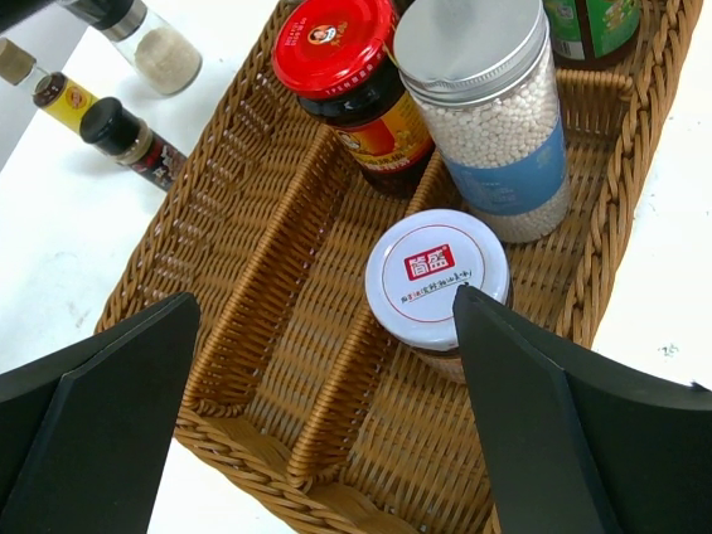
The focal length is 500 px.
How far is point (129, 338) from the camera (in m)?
0.10
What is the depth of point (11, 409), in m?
0.07
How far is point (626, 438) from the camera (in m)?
0.06
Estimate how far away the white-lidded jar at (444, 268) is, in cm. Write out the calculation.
True span ≈ 6.2 cm
Endpoints: (402, 341), (474, 217)
Span in the image = sqrt((474 - 402)^2 + (341 - 217)^2) = 143 px
Depth = focal length * true span / span in the image = 500 * 6.2 / 143 = 21.7 cm
